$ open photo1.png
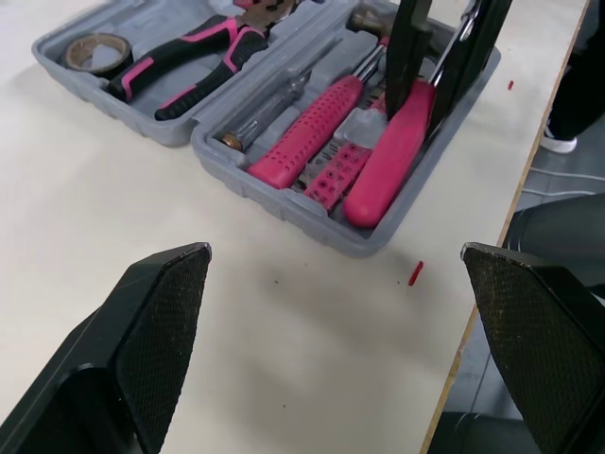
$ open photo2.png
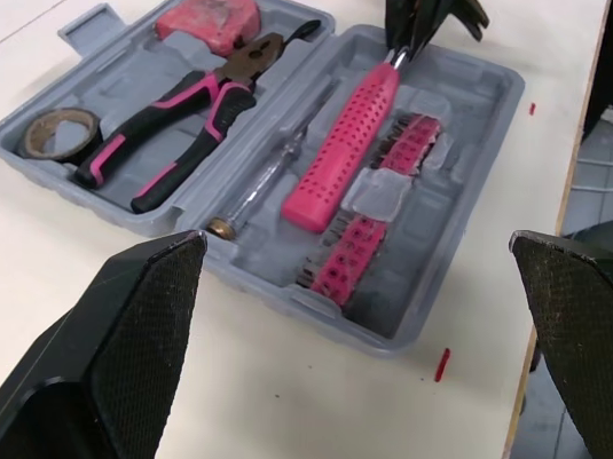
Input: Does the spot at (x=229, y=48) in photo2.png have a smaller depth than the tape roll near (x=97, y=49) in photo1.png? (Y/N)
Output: N
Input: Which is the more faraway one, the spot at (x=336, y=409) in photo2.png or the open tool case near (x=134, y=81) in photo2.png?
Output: the open tool case near (x=134, y=81) in photo2.png
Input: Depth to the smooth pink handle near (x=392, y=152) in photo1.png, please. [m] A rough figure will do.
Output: 0.20 m
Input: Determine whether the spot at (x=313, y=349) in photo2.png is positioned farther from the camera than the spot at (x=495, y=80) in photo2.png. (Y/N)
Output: N
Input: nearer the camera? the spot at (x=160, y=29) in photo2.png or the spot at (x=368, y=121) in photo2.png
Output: the spot at (x=368, y=121) in photo2.png
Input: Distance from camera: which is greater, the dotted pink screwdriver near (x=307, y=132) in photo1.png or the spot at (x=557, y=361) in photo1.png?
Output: the dotted pink screwdriver near (x=307, y=132) in photo1.png
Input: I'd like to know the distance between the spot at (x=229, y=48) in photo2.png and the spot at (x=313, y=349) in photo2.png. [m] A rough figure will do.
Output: 0.21 m
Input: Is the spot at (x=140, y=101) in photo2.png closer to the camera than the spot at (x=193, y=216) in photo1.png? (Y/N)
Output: N
